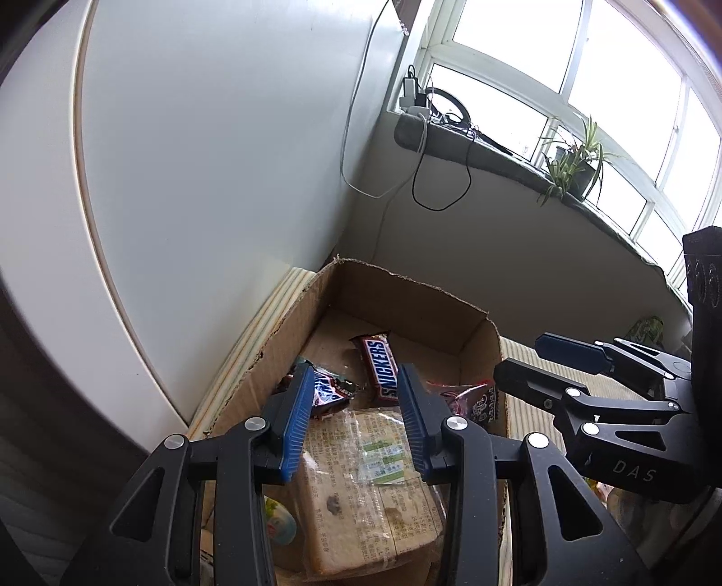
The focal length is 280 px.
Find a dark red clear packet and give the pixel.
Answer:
(474, 400)

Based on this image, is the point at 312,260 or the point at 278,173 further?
the point at 312,260

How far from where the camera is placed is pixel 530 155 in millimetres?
1039

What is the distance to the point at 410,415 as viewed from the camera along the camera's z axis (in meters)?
0.089

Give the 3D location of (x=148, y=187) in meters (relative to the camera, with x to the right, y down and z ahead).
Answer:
(-0.086, -0.047, 0.084)

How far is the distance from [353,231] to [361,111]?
1.166 feet

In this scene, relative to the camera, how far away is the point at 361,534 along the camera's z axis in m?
0.111

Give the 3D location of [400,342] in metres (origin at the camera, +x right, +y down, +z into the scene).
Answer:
(0.046, 0.044, 0.280)

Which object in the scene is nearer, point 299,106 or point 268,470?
point 268,470

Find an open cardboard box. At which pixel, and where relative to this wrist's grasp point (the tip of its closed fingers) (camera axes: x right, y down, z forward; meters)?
(406,288), offset (0.048, -0.045, 0.131)

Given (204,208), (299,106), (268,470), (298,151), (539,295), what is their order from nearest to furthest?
1. (268,470)
2. (204,208)
3. (299,106)
4. (298,151)
5. (539,295)

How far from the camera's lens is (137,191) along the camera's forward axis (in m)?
0.079

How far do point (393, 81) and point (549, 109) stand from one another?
1035 mm

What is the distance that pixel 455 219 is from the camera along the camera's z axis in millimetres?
623

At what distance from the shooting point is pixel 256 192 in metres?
0.187

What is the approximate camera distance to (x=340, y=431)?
0.162 m

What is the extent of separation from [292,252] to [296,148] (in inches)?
5.47

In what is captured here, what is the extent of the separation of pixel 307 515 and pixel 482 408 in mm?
142

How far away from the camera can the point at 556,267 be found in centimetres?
61.6

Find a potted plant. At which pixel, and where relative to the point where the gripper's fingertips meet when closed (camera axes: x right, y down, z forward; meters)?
(577,166), offset (0.533, -0.355, 0.319)
